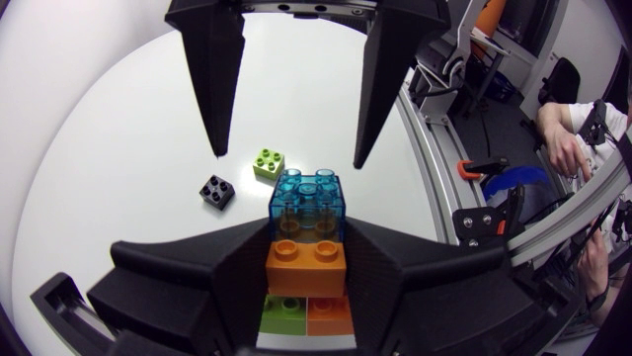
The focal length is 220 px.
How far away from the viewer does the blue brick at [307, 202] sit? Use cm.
Estimated at 9.8 centimetres.
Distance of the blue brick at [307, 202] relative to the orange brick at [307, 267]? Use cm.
About 2.9 centimetres apart.
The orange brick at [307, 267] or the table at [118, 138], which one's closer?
Closer: the orange brick
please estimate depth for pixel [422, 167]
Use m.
0.305 metres, roughly.
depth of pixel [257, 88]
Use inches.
Approximately 15.9 inches.
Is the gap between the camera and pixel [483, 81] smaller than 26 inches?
nope
